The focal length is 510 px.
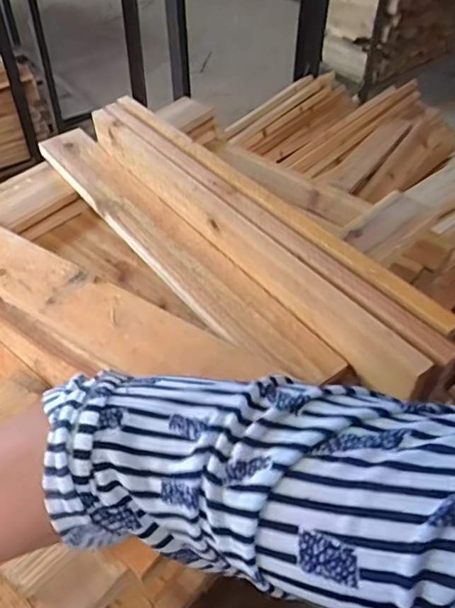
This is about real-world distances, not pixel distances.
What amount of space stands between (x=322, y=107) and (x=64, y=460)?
1.285m

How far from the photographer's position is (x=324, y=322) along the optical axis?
44.3 cm

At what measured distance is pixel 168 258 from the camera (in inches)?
20.98

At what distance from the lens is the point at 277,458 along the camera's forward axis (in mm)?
217

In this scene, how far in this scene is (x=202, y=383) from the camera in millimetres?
267

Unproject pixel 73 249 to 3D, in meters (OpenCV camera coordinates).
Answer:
(-0.189, -0.067, 0.624)

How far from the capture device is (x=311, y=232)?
1.606 feet

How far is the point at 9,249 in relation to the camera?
20.93 inches

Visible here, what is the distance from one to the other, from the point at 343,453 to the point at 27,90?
2.617 metres

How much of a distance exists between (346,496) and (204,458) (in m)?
0.065

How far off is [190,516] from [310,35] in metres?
1.407

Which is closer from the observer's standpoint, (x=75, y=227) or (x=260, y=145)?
(x=75, y=227)

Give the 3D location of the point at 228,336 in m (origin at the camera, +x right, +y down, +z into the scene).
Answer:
(0.001, 0.029, 0.465)

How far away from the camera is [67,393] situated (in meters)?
0.264

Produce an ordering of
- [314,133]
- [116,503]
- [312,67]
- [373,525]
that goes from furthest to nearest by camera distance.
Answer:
[312,67] → [314,133] → [116,503] → [373,525]

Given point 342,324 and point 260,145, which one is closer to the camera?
point 342,324

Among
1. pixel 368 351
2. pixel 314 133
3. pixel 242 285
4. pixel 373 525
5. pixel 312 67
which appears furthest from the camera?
pixel 312 67

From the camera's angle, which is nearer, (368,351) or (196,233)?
(368,351)

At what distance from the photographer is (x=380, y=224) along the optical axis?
1.876 ft

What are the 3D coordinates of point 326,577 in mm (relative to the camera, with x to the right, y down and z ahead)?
(37, 103, 196)

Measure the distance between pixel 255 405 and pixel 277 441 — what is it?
0.025 metres

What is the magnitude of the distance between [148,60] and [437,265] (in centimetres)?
209.0

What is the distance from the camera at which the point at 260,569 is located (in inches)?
8.49
